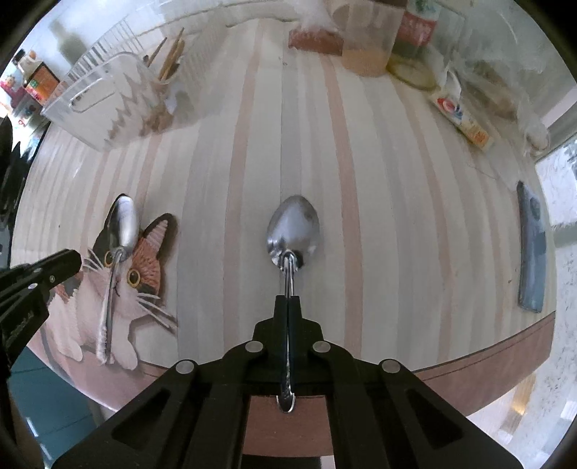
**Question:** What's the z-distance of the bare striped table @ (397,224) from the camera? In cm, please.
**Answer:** 14.6cm

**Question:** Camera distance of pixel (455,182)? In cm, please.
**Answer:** 15.2cm

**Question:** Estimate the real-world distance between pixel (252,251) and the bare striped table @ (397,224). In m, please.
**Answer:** 0.103m

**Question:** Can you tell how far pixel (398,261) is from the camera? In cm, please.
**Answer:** 14.3cm

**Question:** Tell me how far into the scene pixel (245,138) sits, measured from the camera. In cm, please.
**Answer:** 15.7cm

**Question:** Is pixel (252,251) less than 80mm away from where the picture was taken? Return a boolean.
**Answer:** false

